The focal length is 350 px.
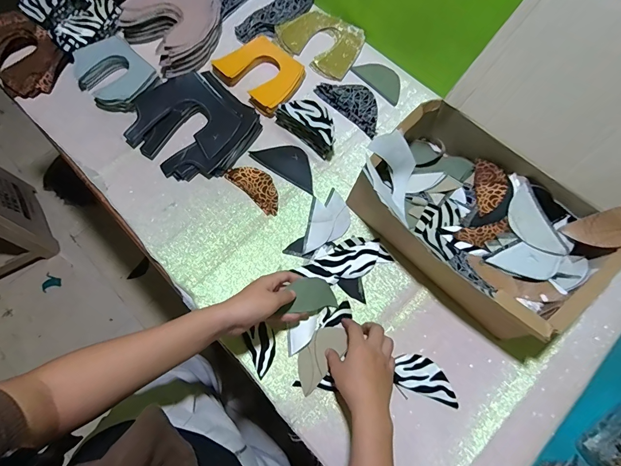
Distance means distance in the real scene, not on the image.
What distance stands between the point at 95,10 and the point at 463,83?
26.82 inches

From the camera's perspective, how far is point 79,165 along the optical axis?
564 millimetres

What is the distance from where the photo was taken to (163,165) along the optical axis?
0.589 meters

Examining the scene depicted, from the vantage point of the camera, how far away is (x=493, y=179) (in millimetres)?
577

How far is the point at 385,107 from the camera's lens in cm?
69.3

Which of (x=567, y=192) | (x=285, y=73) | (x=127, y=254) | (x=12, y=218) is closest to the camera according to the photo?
(x=567, y=192)

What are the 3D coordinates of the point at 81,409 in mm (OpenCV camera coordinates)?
(-219, 169, 309)

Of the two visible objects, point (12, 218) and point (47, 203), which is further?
point (47, 203)

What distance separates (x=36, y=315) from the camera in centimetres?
110.7

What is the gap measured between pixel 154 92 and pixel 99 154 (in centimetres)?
15.2

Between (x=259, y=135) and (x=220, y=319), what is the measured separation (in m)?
0.364

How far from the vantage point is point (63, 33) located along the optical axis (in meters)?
0.608

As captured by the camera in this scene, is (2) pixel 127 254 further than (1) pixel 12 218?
Yes

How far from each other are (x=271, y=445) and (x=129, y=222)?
0.571 meters

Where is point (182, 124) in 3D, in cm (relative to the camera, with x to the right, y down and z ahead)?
(-23.4, -19.6, 61.6)

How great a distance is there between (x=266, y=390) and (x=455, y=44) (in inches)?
24.89

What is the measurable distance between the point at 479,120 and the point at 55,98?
2.442 feet

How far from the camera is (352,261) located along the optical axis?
56.6 centimetres

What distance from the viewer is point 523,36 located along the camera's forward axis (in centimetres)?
50.8

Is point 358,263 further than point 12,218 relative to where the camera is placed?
No

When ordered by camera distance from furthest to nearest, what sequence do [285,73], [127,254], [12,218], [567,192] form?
[127,254] → [12,218] → [285,73] → [567,192]

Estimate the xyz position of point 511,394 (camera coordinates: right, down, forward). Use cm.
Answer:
(27.6, 22.5, 51.6)

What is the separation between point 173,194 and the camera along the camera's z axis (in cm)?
58.0
